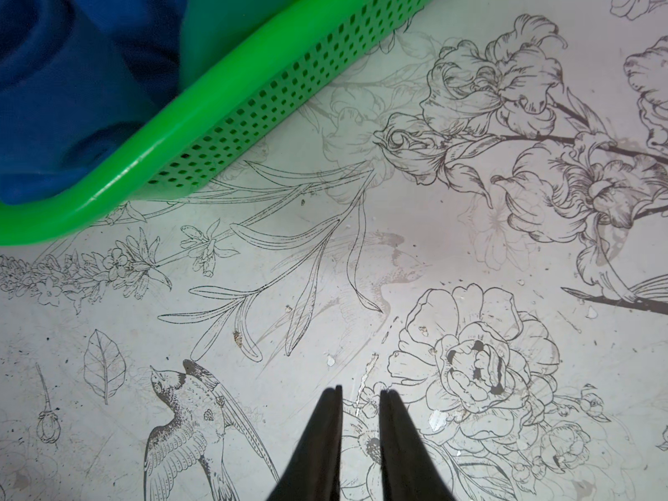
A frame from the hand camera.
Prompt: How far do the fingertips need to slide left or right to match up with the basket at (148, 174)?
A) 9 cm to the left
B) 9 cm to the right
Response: A

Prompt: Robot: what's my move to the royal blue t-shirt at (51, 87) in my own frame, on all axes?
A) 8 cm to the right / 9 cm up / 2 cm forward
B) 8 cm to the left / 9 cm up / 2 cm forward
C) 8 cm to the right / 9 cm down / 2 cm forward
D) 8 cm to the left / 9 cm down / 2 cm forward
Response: B

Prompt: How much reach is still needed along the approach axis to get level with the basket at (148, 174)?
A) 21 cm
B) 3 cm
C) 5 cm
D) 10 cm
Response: C

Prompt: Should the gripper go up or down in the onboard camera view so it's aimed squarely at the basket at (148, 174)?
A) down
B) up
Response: B

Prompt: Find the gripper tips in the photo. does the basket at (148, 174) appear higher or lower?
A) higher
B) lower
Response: A

